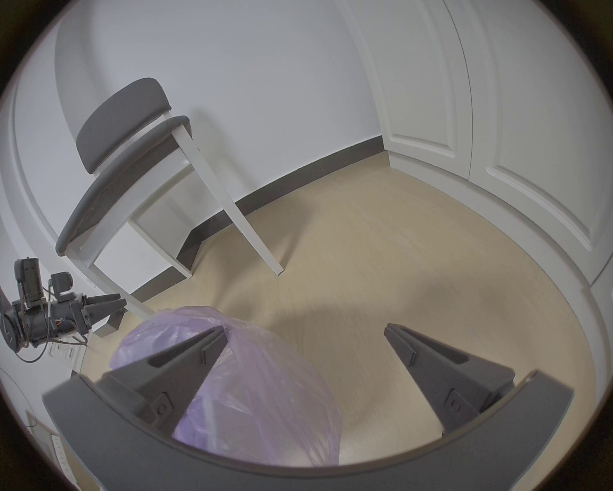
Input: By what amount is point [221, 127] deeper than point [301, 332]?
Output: Depth difference is 257 mm.
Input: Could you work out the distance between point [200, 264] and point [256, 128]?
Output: I'd say 676 mm.
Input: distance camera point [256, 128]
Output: It's about 625 mm away.
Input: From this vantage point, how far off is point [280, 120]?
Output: I'd estimate 628 mm.
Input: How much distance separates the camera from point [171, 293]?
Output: Looks like 636 mm.
